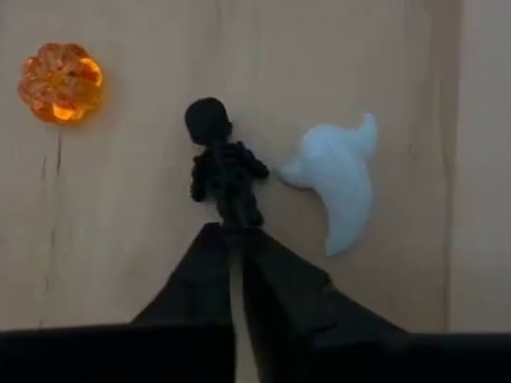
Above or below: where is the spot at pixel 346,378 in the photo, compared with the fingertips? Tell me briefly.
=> In the photo, the spot at pixel 346,378 is below the fingertips.
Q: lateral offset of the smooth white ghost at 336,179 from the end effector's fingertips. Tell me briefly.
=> From here, 21 mm right.
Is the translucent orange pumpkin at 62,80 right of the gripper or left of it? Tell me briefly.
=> My answer: left.
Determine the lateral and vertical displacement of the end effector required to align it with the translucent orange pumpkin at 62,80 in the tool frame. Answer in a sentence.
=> Move 52 mm left and 39 mm up.
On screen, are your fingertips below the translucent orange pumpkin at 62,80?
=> Yes.
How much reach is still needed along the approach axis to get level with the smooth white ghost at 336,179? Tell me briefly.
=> 5 mm from the fingertips.
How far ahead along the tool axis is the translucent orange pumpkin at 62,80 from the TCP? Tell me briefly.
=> About 23 mm.
